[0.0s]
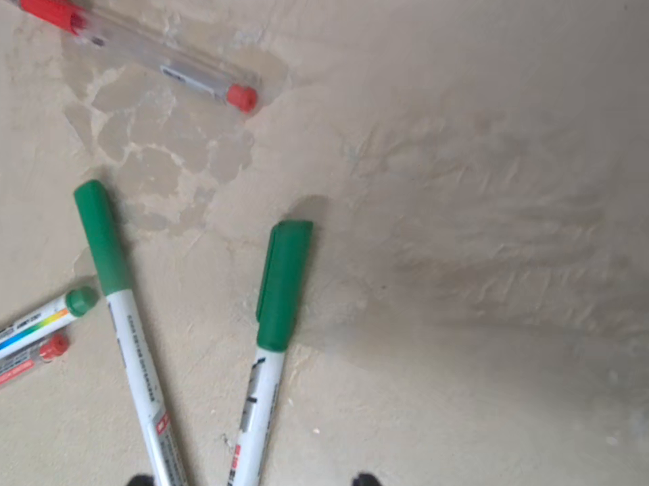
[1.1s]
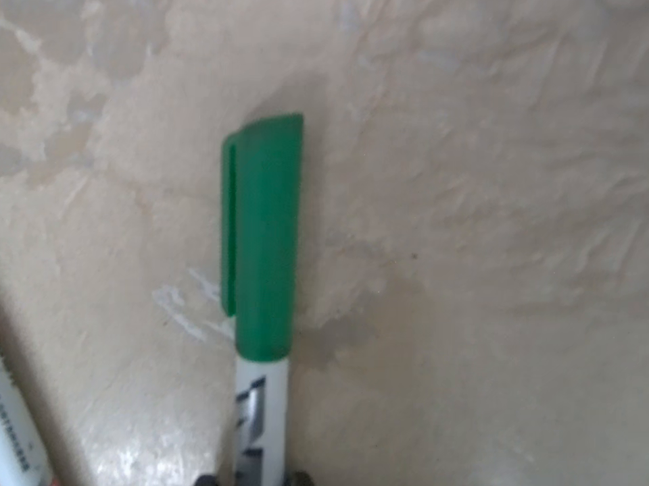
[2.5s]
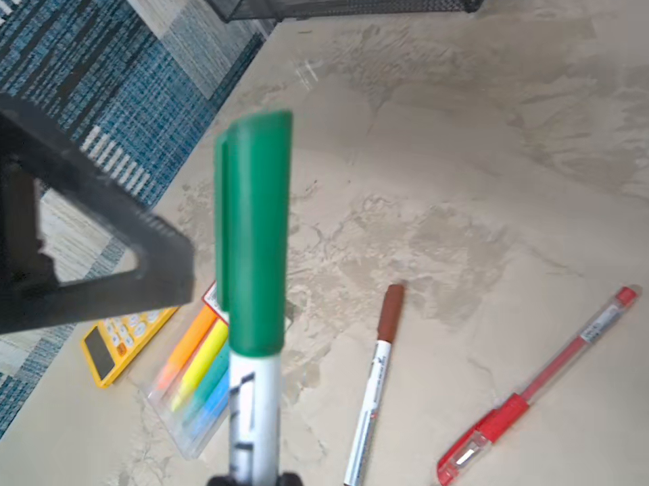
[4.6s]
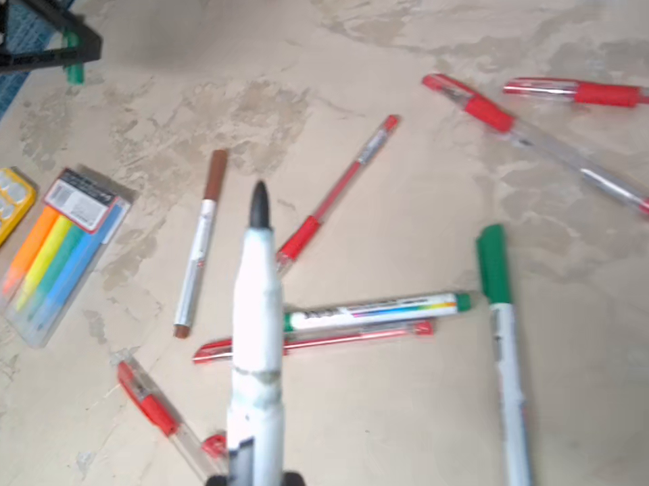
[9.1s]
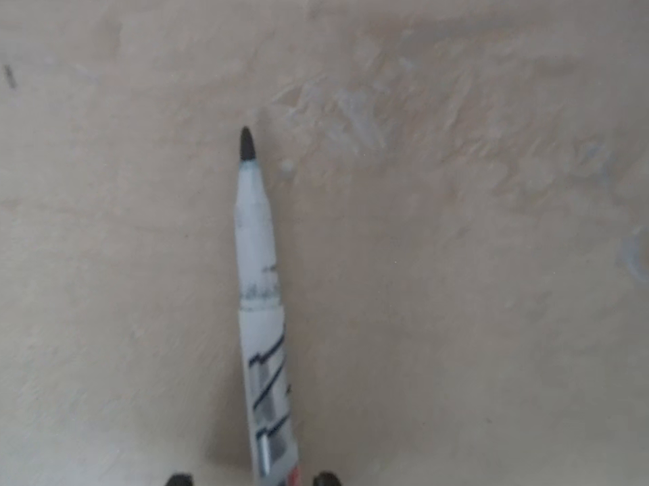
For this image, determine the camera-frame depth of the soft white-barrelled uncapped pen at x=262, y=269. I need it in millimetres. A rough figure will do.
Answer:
Approximately 100 mm.
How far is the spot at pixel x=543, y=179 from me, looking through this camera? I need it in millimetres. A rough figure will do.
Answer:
Approximately 115 mm.
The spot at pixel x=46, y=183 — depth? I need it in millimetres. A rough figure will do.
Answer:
Approximately 97 mm.
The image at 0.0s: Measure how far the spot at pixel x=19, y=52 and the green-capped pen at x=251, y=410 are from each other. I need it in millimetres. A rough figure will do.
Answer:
Approximately 178 mm.
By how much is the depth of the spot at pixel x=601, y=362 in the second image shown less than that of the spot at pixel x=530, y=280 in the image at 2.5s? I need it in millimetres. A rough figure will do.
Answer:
235 mm.
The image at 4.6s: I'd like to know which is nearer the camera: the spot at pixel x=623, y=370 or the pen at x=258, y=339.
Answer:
The pen at x=258, y=339.
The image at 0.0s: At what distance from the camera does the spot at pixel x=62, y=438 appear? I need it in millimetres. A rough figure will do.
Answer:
Approximately 178 mm.
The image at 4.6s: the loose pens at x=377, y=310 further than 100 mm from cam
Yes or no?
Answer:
Yes.
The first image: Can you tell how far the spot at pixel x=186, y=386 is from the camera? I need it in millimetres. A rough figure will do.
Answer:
Approximately 167 mm.
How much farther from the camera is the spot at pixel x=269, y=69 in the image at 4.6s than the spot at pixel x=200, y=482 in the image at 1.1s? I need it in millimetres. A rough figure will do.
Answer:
310 mm.
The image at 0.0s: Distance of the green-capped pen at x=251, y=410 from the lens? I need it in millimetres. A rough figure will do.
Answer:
Approximately 154 mm.
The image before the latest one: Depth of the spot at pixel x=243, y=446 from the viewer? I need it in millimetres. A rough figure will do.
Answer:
Approximately 81 mm.
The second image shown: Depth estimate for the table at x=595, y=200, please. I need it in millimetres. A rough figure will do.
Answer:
Approximately 90 mm.
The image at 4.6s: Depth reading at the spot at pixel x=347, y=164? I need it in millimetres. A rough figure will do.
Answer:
Approximately 331 mm.
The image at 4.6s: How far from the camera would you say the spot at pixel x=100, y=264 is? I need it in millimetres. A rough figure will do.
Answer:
Approximately 369 mm.
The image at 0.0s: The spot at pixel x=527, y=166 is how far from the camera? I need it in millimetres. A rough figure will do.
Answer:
Approximately 147 mm.
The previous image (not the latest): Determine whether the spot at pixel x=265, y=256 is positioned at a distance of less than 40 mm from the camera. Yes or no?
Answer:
No.
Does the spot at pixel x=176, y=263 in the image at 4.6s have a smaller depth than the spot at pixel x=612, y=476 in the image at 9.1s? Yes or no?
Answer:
No.
